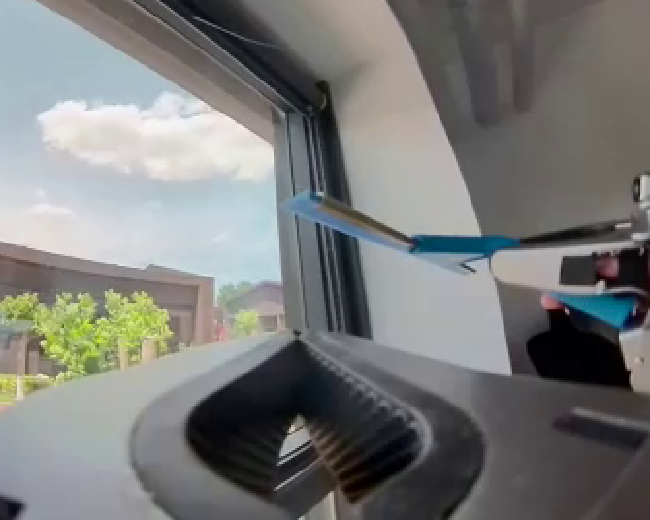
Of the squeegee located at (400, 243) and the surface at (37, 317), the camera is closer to the squeegee located at (400, 243).
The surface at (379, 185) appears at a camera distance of 63.3 centimetres.
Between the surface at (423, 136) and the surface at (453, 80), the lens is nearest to the surface at (423, 136).
